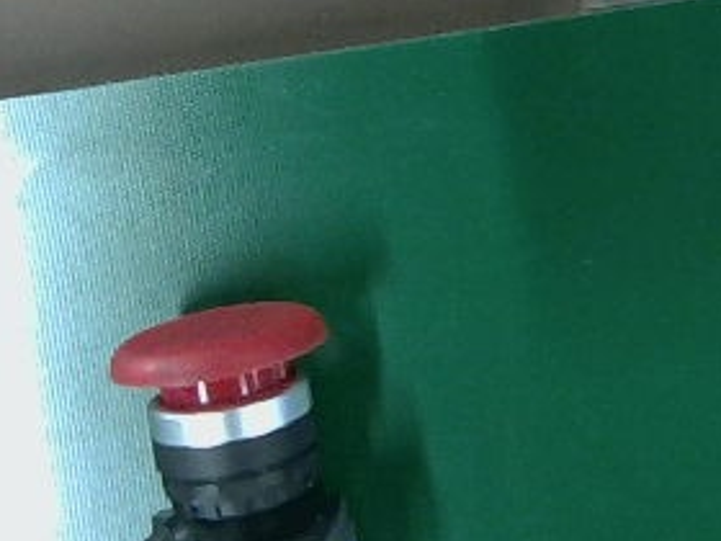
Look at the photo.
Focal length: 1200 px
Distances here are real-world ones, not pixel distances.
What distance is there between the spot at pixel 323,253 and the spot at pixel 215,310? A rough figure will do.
The segment joining the spot at pixel 323,253 and the spot at pixel 215,310 has a length of 1 inch.
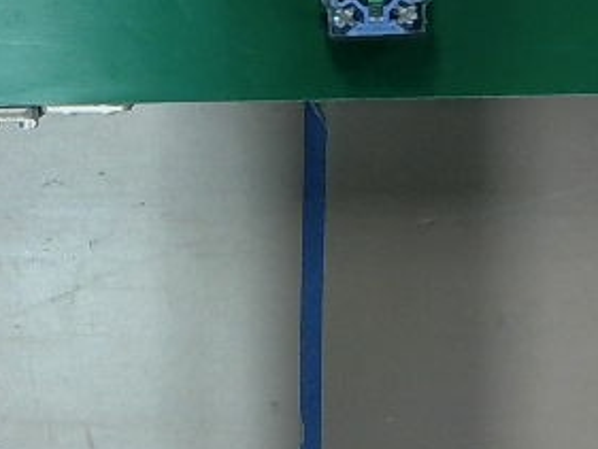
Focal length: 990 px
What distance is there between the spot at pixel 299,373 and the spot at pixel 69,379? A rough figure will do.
The segment joining the spot at pixel 299,373 and the spot at pixel 69,379 has a length of 4 inches.
